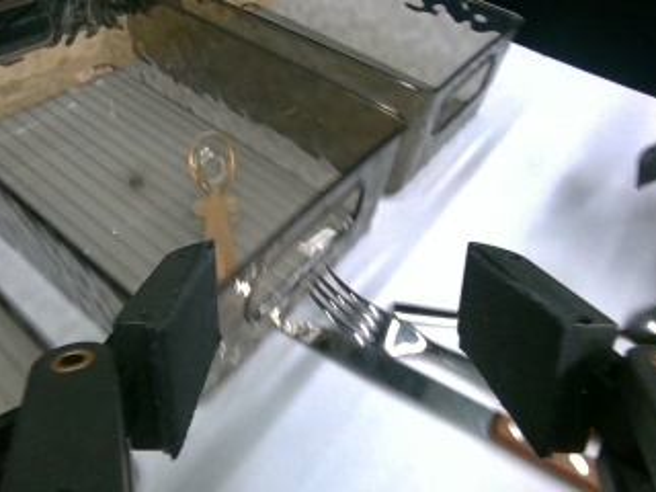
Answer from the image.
How far off is the small wooden spoon at [212, 195] from whoever took this picture?

26.7 centimeters

How far off is pixel [359, 406] from whoever took this picture?

20.7 centimeters

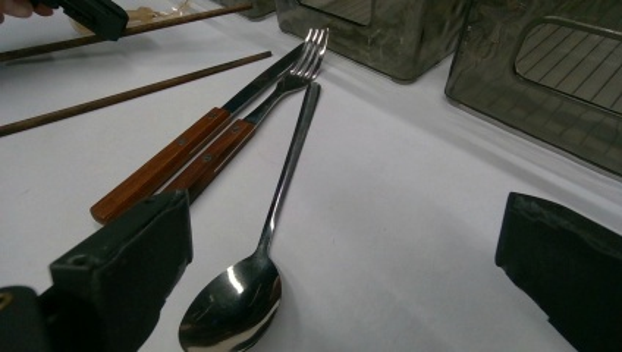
How far off is pixel [201, 97] from whoever took this picture?

23.8 centimeters

How far off is the steel spoon at [261, 254] from whoever took this picture?

14.7 centimeters

